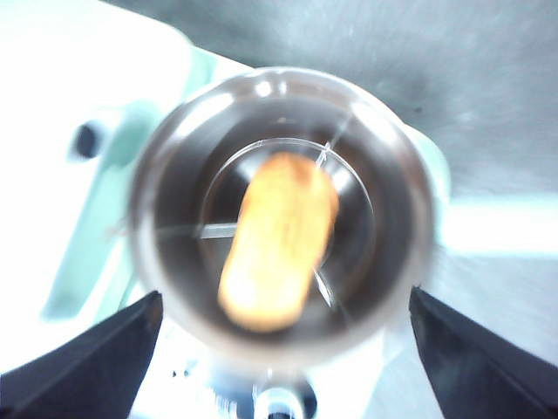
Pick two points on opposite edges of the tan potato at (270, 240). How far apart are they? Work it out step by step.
Physical size ≈ 4.7 cm
Edge pixels: (236, 229), (322, 258)
Size in pixels = √((322 − 236)² + (258 − 229)²) = 91 px
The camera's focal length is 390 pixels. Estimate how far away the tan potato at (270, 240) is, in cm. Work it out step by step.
Distance from the camera = focal length × physical size / size in pixels = 390 × 4.7 / 91 = 20.1 cm
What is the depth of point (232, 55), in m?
0.335
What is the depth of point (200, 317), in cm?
20.8
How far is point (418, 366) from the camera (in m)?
0.327
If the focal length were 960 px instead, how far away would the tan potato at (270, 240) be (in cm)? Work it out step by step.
Distance from the camera = focal length × physical size / size in pixels = 960 × 4.7 / 91 = 49.6 cm
